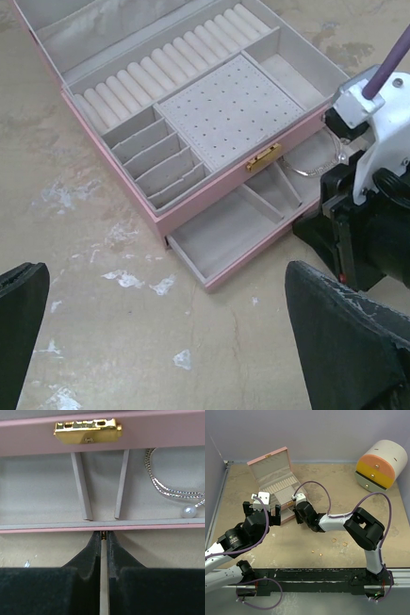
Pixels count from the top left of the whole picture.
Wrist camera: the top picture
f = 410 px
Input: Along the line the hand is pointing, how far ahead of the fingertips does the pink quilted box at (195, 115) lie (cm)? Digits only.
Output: 23.5
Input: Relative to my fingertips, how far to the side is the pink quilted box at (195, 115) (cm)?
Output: right: 1.7
